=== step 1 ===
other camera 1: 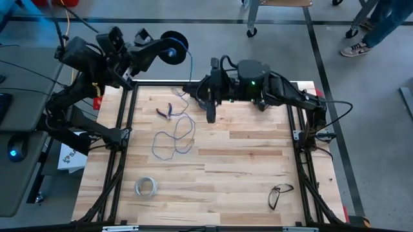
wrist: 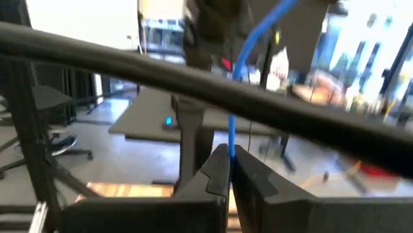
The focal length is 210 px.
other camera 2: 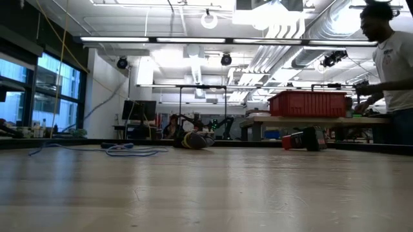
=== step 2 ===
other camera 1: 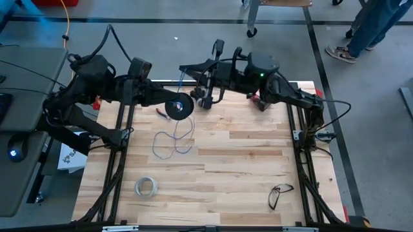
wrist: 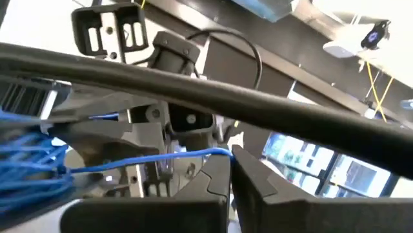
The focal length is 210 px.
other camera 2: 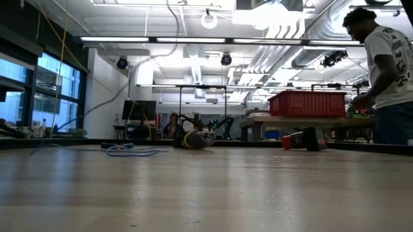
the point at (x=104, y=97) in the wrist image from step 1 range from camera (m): 3.21
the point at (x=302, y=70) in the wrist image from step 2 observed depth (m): 3.40
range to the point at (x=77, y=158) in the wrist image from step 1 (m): 1.96
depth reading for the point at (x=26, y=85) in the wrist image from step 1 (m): 0.42
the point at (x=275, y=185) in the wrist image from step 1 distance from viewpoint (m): 0.06
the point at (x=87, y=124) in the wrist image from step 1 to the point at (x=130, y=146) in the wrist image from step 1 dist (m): 0.74
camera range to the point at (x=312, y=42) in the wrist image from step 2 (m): 3.32
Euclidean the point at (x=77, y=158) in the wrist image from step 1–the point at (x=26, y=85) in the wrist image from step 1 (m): 1.83
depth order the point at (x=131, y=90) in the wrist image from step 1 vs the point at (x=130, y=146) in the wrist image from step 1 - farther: point at (x=131, y=90) in the wrist image from step 1
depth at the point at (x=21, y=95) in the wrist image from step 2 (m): 2.18
